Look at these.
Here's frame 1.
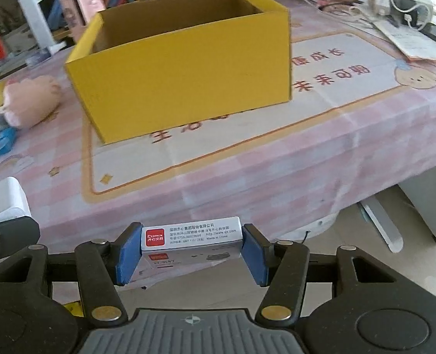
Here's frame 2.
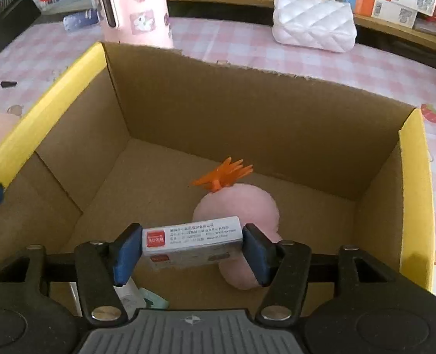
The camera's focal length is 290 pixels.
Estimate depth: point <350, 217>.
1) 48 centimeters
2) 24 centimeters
2) 24 centimeters
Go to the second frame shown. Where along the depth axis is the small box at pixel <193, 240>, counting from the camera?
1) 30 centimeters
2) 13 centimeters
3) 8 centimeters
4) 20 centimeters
2) 13 centimeters
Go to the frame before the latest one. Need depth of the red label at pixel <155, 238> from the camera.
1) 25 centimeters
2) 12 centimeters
2) 12 centimeters
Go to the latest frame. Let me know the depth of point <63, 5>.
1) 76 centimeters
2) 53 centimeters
2) 53 centimeters
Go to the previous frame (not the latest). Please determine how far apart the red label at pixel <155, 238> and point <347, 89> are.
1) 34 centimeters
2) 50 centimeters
1) 34 centimeters
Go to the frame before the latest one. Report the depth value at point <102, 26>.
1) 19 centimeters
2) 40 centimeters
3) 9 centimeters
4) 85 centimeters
2) 40 centimeters
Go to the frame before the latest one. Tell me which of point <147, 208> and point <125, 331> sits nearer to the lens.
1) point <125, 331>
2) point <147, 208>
1) point <125, 331>
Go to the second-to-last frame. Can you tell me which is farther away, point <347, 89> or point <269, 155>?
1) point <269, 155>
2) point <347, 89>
2) point <347, 89>
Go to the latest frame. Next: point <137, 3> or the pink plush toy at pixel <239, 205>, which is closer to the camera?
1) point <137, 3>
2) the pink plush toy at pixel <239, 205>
2) the pink plush toy at pixel <239, 205>
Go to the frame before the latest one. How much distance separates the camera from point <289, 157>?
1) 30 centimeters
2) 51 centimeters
1) 30 centimeters
